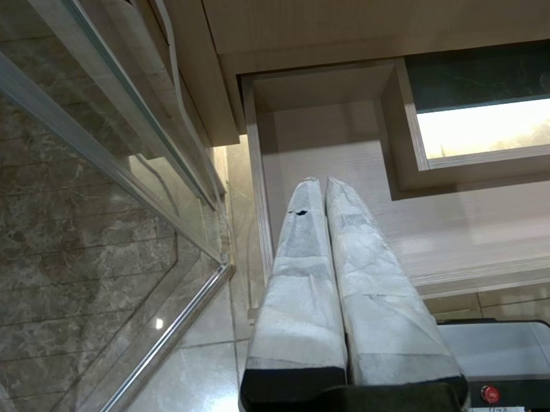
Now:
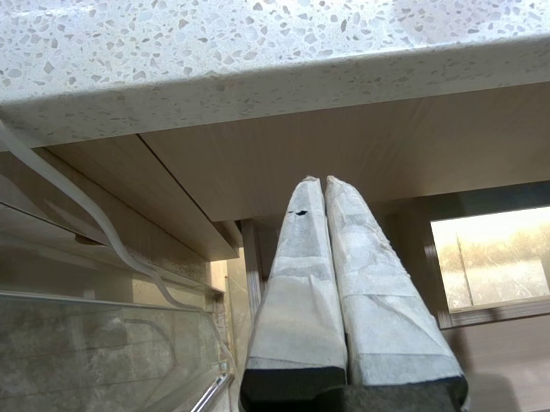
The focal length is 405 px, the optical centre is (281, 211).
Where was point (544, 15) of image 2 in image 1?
out of view
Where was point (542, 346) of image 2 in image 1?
[513, 202]
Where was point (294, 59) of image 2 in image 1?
out of view
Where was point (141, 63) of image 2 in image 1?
out of view
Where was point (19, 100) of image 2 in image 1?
out of view
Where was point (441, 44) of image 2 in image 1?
out of view
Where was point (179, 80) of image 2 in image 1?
out of view
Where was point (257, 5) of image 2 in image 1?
out of view
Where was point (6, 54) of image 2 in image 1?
out of view
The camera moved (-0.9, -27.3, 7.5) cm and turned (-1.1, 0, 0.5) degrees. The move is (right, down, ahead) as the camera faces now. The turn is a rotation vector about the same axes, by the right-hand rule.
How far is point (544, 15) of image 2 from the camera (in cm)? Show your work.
Same point in image 1: out of view, so can't triangulate
Depth ≈ 20.3 cm
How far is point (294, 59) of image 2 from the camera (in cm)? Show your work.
Same point in image 1: out of view, so can't triangulate
Depth ≈ 19.5 cm
